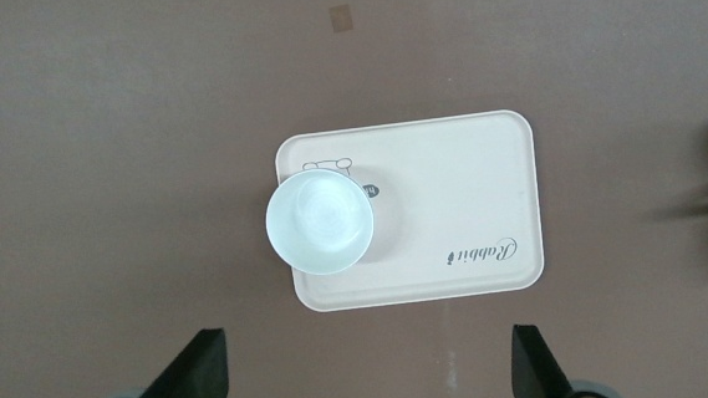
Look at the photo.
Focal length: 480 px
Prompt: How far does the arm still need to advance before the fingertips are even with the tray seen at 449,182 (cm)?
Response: Around 41.7 centimetres to go.

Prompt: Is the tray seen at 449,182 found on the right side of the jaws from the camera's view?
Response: yes

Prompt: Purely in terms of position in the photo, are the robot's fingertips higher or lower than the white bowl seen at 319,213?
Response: In the photo, the robot's fingertips appear lower than the white bowl seen at 319,213.

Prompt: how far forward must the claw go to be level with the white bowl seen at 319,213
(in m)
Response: 0.405 metres.

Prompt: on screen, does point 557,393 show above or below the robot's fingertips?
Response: Point 557,393 appears below the robot's fingertips in the picture.

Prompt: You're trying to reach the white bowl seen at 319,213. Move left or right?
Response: Confirmed: left.

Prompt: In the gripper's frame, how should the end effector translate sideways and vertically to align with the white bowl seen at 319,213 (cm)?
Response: Shift 8.9 centimetres to the left and 4.4 centimetres down.

